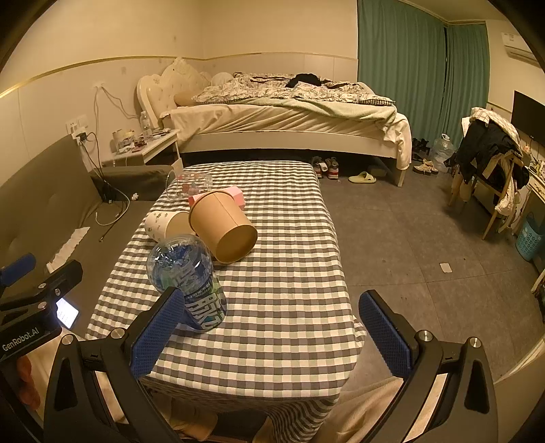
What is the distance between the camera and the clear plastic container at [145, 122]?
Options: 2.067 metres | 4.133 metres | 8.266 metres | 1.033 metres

1.033 metres

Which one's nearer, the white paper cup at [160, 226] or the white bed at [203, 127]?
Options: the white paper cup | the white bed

the white paper cup

